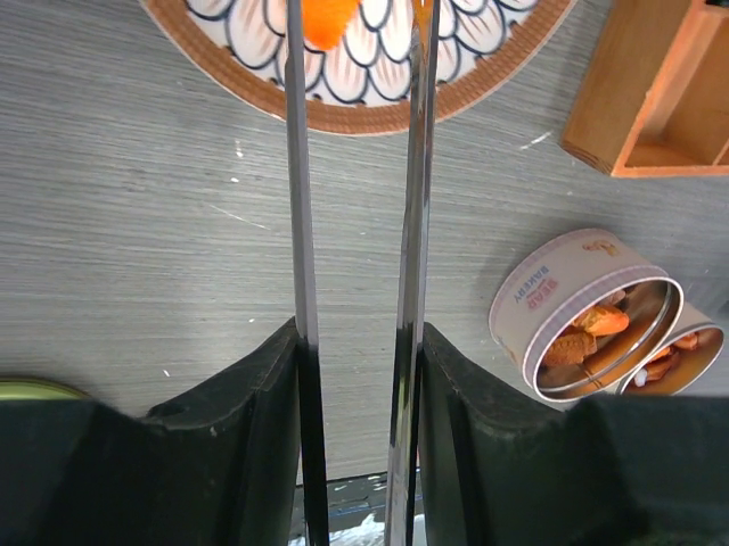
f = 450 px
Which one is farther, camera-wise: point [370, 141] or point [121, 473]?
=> point [370, 141]
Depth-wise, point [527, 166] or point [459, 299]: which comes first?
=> point [527, 166]
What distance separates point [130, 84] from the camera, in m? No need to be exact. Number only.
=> 0.20
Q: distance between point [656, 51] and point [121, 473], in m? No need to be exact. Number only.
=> 0.29
